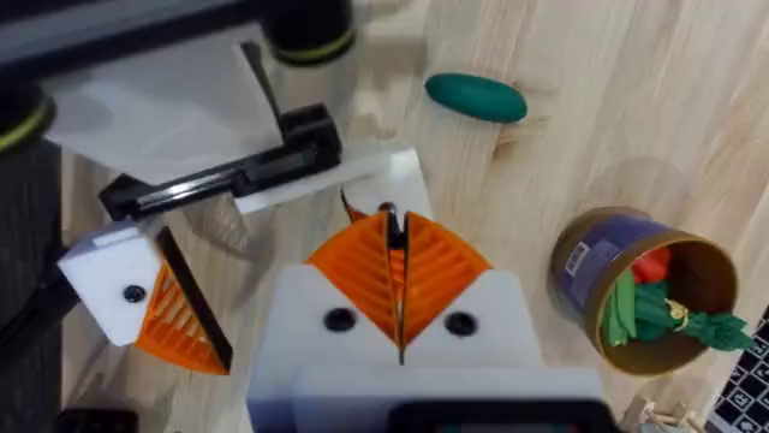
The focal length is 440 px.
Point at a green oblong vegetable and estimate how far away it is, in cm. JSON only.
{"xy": [477, 96], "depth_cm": 36.0}
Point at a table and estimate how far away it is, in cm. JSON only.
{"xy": [673, 110], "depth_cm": 42.8}
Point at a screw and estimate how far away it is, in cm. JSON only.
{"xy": [393, 229], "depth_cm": 20.7}
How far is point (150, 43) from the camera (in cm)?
7.0
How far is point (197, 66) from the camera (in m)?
0.11
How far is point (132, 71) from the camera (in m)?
0.10
